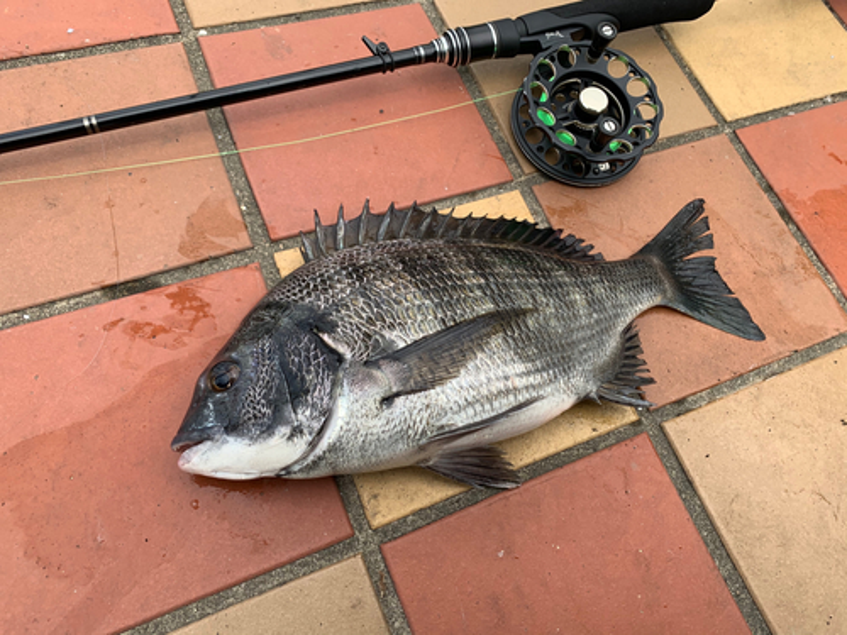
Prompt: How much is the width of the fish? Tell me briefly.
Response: Approximately 15.7 cm.

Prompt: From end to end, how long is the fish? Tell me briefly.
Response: Roughly 30.2 cm at its longest.

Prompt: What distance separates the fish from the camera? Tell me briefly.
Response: Approximately 40.3 cm.

